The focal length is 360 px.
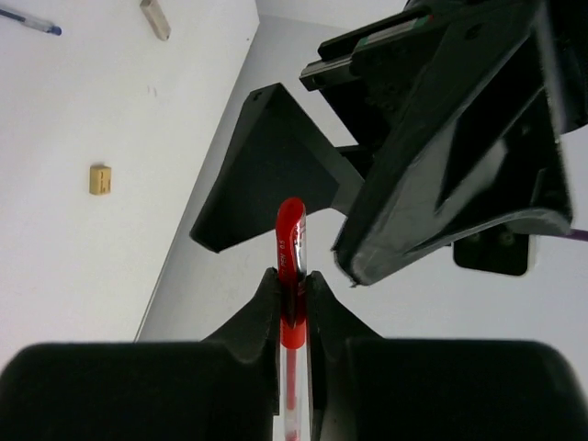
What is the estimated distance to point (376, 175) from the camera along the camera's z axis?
3.49 inches

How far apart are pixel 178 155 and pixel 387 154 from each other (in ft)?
1.889

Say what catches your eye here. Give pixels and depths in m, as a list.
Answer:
- red pen [290,248]: 0.121 m

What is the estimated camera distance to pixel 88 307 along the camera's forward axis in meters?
0.480

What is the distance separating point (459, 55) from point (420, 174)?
34mm

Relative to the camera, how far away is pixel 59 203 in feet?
1.275

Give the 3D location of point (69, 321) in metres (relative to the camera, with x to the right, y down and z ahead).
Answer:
(-0.291, 0.121, 0.450)

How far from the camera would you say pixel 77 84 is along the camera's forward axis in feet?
1.219

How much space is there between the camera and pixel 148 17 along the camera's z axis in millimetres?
445

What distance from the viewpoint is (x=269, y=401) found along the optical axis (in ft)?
0.281

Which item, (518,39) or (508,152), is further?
(508,152)

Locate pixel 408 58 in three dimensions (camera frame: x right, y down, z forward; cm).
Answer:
(3.7, -5.8, 12.4)

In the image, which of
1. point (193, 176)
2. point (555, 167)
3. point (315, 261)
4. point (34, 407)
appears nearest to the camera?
point (34, 407)

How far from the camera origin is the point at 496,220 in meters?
0.117

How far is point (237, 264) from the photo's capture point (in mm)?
728

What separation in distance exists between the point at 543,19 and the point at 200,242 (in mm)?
123

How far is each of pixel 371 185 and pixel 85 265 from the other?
471 mm

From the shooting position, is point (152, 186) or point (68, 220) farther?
point (152, 186)
